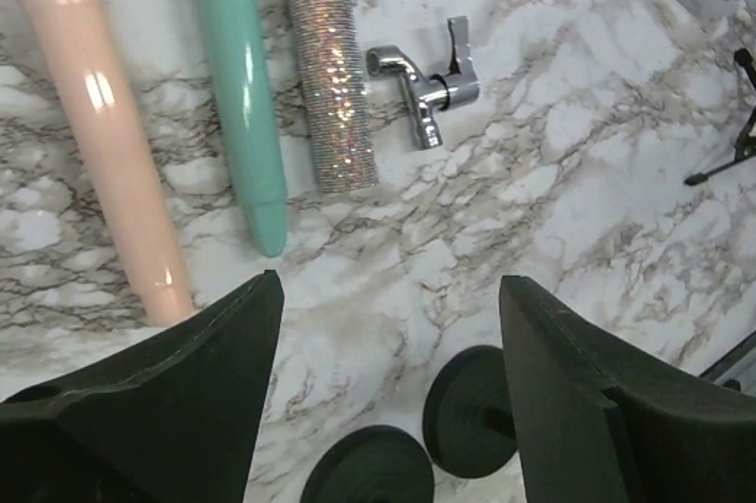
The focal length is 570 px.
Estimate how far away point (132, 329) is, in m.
0.331
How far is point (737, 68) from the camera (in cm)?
70.1
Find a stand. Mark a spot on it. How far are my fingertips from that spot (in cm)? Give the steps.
Where the fingertips would meet: at (394, 290), depth ≈ 14.9 cm
Stand: at (467, 425), depth ≈ 45.6 cm
Forward = object depth − fingertip depth = 45.6 − 14.9 = 30.7 cm
Right of the fingertips ≈ 4.6 cm
Down from the fingertips ≈ 14.8 cm
Straight-line distance = √(forward² + right² + down²) = √(30.7² + 4.6² + 14.8²) = 34.4 cm
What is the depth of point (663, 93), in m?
0.615
